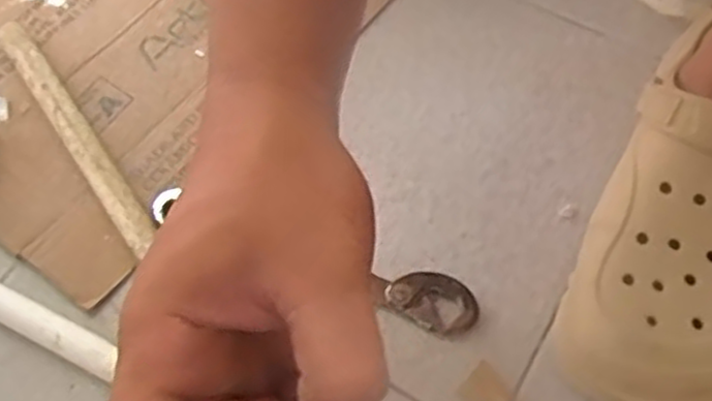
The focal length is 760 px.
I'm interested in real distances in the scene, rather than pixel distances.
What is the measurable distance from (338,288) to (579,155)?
336 millimetres

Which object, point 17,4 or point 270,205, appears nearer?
point 270,205

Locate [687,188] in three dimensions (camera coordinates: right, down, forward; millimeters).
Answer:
(177, -6, 424)

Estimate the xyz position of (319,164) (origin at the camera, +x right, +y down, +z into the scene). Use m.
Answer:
(-0.012, -0.011, 0.240)

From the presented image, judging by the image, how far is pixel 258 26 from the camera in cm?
25.4

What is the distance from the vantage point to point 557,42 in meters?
0.561

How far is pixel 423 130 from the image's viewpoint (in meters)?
0.524

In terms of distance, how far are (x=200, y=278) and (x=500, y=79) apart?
1.225 feet

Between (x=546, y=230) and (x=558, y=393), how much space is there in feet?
0.335

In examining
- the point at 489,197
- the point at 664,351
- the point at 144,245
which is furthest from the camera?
the point at 489,197

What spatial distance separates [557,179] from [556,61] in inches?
3.84

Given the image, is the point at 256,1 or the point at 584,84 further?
the point at 584,84

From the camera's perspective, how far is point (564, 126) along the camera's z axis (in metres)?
0.524

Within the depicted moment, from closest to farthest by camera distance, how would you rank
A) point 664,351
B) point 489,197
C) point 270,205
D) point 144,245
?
point 270,205 < point 664,351 < point 144,245 < point 489,197

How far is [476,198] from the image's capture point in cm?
50.2

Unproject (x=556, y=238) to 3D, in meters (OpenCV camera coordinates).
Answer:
(0.125, 0.024, 0.488)

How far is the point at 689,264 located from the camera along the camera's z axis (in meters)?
0.420

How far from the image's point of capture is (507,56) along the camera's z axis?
1.824ft

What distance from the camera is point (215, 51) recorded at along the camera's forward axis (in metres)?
0.255

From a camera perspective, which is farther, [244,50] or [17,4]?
[17,4]

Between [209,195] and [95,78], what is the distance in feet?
1.142

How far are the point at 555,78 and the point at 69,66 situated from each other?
0.344 meters

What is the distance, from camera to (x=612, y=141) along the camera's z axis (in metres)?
0.520
